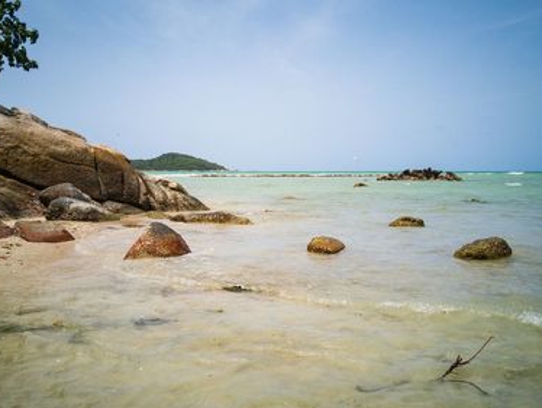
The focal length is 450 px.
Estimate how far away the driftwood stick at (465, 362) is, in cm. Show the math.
Edges: (439, 378), (493, 336)
True size ~ 43.0 cm
Apparent size = sqrt((493 - 439)**2 + (378 - 336)**2) = 68 px
Depth = focal length * true size / apparent size = 450 * 43.0 / 68 = 284.6 cm
